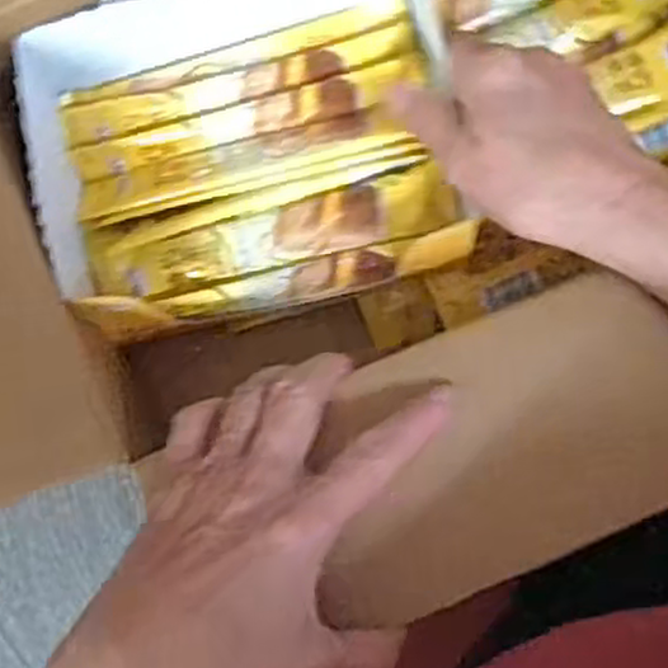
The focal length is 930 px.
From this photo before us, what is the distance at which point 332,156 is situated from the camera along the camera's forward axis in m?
0.45

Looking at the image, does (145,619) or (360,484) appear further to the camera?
(360,484)

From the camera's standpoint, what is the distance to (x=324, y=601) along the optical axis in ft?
1.15

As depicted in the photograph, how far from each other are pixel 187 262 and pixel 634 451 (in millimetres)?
228

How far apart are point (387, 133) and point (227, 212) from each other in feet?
0.29

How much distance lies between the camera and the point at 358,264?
0.45 m

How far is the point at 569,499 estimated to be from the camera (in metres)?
0.38

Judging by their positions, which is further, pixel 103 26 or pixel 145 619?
pixel 103 26

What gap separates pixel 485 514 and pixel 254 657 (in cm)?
11.2

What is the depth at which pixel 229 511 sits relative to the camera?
0.34 meters

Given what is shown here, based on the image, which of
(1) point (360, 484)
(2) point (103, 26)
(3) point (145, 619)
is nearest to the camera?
(3) point (145, 619)

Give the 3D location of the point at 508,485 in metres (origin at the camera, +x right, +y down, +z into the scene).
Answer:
(0.073, 0.063, 0.384)

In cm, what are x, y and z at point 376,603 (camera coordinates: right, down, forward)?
(1.6, 10.5, 35.6)

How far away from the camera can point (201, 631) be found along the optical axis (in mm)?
322

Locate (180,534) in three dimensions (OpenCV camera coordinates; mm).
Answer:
(-56, 74, 341)

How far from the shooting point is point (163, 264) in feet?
1.51

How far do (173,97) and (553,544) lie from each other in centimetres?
27.6

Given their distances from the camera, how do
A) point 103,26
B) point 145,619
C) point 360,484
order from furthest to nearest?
1. point 103,26
2. point 360,484
3. point 145,619

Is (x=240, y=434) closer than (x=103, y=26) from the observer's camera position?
Yes

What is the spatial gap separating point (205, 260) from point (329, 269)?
62mm

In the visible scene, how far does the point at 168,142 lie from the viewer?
0.47 meters

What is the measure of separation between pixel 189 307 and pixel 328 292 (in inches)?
2.64

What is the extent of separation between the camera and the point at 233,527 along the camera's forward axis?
1.116 ft
